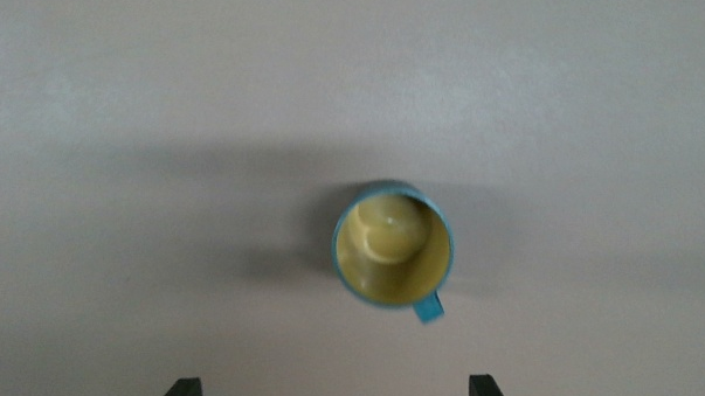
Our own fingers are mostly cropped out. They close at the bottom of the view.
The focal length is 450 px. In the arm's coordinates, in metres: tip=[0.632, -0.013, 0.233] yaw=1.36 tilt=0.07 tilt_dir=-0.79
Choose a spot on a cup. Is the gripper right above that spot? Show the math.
Cup: at (392, 242)
Where the gripper would land: (362, 240)
Offset right in the picture ≈ 0.025 m
Offset up in the picture ≈ -0.002 m
Picture right, in the arm's axes = (cos(yaw), sin(yaw)) = (cos(1.36), sin(1.36)) = (0.209, 0.978)
Picture up, in the arm's axes = (-sin(yaw), cos(yaw)) = (-0.978, 0.209)
Move = offset right · picture right + offset up · picture up = 0.025 · (0.209, 0.978) + (-0.002) · (-0.978, 0.209) = (0.007, 0.024) m
New position = tip + move = (0.632, -0.013) + (0.007, 0.024) = (0.639, 0.011) m
Distance to move = √(0.007² + 0.024²) = 0.025 m
Lined up (within 0.02 m)? 0.025 ≥ 0.02, so no
